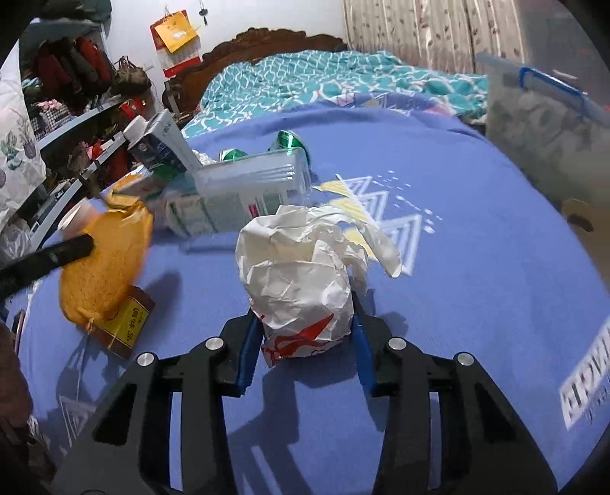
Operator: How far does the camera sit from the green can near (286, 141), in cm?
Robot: 24.1
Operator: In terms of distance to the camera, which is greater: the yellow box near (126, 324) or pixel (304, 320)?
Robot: yellow box near (126, 324)
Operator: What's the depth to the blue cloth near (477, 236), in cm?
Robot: 16.1
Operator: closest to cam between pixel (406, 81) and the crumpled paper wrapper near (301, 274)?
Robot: crumpled paper wrapper near (301, 274)
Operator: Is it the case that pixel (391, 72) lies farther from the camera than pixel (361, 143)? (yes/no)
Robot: yes
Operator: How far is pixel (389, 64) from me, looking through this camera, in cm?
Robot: 102.3
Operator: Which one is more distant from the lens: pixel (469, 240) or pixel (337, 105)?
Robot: pixel (337, 105)
